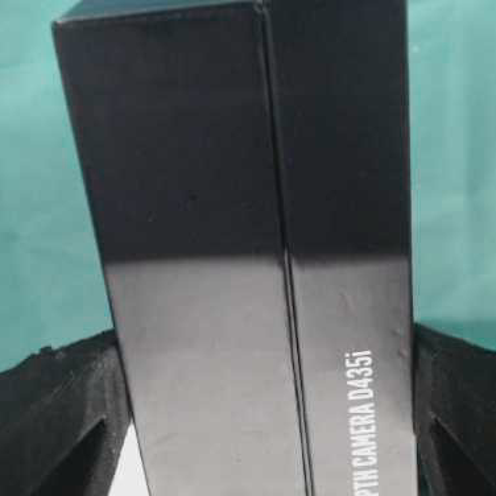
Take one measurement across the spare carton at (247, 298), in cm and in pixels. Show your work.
Physical size ≈ 5.3 cm
Opposite edges: (110, 304), (411, 293)
Apparent size = √((411 - 110)² + (304 - 293)²) = 301 px
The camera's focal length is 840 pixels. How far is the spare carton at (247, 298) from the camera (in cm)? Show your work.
Depth = focal length · physical size / apparent size = 840 · 5.3 / 301 = 14.8 cm
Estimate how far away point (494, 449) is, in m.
0.113
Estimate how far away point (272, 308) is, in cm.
14.9
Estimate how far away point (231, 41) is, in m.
0.129
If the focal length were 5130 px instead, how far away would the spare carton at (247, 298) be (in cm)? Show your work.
Depth = focal length · physical size / apparent size = 5130 · 5.3 / 301 = 90.3 cm
